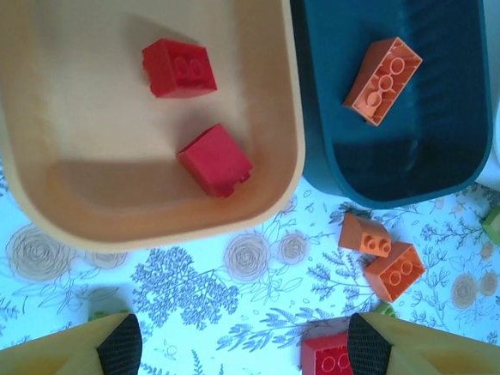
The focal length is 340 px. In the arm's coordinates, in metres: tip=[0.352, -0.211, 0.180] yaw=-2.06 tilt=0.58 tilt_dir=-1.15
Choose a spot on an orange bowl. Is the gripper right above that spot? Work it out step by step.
Orange bowl: at (12, 172)
Spot straight below the gripper: (158, 253)
Offset right in the image: about -0.076 m
Offset up in the image: about 0.052 m
Image right, in the arm's axes = (cos(yaw), sin(yaw)) = (cos(-2.06), sin(-2.06)) = (-0.470, -0.883)
Image up, in the arm's axes = (-sin(yaw), cos(yaw)) = (0.883, -0.470)
Move = offset right * image right + offset up * image up = -0.076 * (-0.470, -0.883) + 0.052 * (0.883, -0.470) = (0.082, 0.043) m
Target = tip + move = (0.352, -0.211) + (0.082, 0.043) = (0.434, -0.168) m
Distance to move = sqrt(0.082^2 + 0.043^2) = 0.093 m
Lined up (within 0.02 m)? 0.093 >= 0.02, so no
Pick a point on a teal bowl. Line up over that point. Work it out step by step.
Teal bowl: at (389, 176)
Spot straight below the gripper: (158, 253)
Offset right in the image: about 0.211 m
Offset up in the image: about 0.060 m
Image right, in the arm's axes = (cos(yaw), sin(yaw)) = (cos(-2.06), sin(-2.06)) = (-0.470, -0.883)
Image up, in the arm's axes = (-sin(yaw), cos(yaw)) = (0.883, -0.470)
Move = offset right * image right + offset up * image up = 0.211 * (-0.470, -0.883) + 0.060 * (0.883, -0.470) = (-0.046, -0.215) m
Target = tip + move = (0.352, -0.211) + (-0.046, -0.215) = (0.306, -0.426) m
Distance to move = sqrt((-0.046)^2 + (-0.215)^2) = 0.220 m
Lined up to begin with (within 0.02 m)? 0.220 >= 0.02, so no
